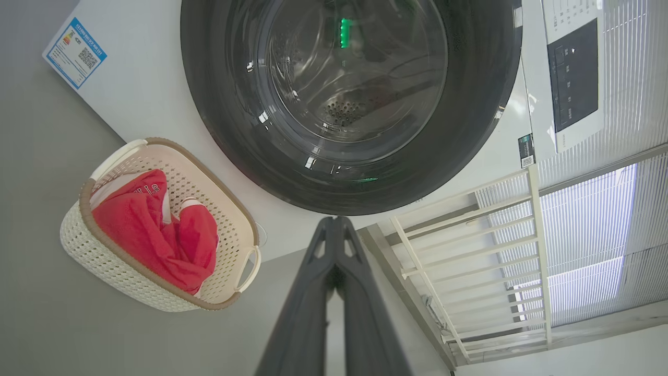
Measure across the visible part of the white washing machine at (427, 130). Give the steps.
Physical size ≈ 88.7 cm
Endpoints: (114, 130), (597, 130)
Apparent size = 597 - 114 = 483 px
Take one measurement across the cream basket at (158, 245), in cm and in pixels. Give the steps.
Physical size ≈ 23.3 cm
Endpoints: (123, 292), (212, 174)
Apparent size = √((212 - 123)² + (292 - 174)²) = 148 px
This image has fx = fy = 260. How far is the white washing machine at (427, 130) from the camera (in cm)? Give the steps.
Depth = focal length · physical size / apparent size = 260 · 88.7 / 483 = 47.7 cm
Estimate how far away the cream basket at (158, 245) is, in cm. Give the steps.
Depth = focal length · physical size / apparent size = 260 · 23.3 / 148 = 40.9 cm
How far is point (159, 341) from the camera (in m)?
0.404
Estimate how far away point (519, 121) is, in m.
0.415
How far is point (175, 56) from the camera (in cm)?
39.4
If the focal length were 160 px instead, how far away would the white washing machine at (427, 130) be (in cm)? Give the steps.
Depth = focal length · physical size / apparent size = 160 · 88.7 / 483 = 29.4 cm
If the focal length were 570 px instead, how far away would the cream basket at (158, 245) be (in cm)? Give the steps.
Depth = focal length · physical size / apparent size = 570 · 23.3 / 148 = 89.7 cm
